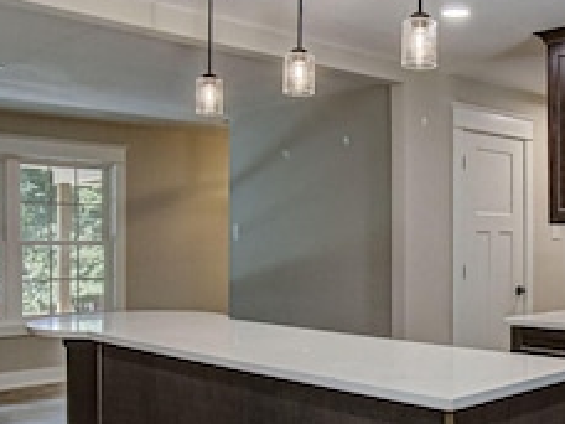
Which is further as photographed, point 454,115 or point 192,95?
point 192,95

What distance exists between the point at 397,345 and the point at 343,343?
0.20 metres

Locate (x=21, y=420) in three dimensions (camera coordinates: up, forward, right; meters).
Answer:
(-1.52, 6.02, -1.84)

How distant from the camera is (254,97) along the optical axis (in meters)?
6.16

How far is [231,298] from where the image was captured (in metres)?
6.94

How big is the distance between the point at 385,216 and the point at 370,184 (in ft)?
0.94

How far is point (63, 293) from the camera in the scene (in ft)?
25.1

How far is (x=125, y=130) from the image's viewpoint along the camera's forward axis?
7888 millimetres

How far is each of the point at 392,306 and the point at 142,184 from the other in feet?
12.1

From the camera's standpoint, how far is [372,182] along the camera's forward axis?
209 inches

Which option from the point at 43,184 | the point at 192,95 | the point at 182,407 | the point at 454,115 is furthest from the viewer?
the point at 43,184

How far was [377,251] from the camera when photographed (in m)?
5.24

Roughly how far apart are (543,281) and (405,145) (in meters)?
1.73

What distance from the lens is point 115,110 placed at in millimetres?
7105

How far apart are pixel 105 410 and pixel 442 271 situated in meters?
2.48

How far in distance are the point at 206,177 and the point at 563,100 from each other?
4.83 meters

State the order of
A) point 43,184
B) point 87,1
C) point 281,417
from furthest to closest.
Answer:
point 43,184
point 87,1
point 281,417

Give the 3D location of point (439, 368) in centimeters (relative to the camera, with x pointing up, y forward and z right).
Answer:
(-45, 225, 46)

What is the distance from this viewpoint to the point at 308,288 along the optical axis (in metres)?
5.97

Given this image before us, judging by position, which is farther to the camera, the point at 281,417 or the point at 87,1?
the point at 87,1

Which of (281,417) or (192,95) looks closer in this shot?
(281,417)

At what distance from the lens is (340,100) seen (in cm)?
567

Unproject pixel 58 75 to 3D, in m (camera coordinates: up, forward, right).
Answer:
(0.88, 5.73, -1.44)
